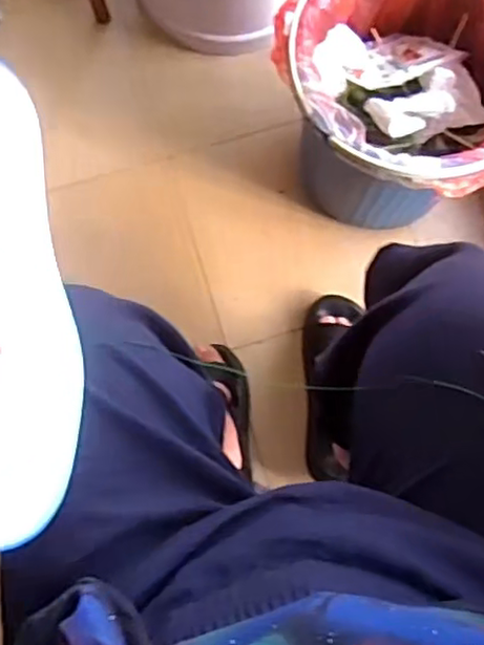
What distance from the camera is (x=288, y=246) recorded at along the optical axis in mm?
1005

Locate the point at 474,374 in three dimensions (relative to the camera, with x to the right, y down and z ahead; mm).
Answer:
(142, 32, 417)

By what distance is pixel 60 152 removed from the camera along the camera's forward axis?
102.6 centimetres

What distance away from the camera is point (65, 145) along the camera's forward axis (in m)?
1.030

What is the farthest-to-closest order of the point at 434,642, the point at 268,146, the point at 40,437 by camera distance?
the point at 268,146 → the point at 40,437 → the point at 434,642

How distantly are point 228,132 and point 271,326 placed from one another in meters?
0.306

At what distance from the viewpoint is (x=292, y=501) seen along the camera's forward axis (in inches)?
16.04

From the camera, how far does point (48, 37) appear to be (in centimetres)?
106.4

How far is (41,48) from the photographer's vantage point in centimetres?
105.9

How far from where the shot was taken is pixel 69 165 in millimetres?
1021

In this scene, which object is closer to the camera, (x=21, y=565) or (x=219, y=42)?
(x=21, y=565)

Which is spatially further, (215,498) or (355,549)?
(215,498)

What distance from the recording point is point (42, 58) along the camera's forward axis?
3.475 feet

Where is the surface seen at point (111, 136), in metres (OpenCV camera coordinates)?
(-0.200, -0.285, 1.040)

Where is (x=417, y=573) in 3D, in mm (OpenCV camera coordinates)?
(86, 123, 334)

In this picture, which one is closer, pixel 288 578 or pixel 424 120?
pixel 288 578

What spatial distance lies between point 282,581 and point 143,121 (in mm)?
859

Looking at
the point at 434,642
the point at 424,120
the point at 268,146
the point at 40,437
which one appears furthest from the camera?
the point at 268,146

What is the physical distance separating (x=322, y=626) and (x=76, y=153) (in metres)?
0.889

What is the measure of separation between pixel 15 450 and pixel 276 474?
25.20 inches

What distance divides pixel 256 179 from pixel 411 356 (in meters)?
0.619

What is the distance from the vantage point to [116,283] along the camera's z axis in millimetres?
962

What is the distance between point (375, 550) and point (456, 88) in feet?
2.139
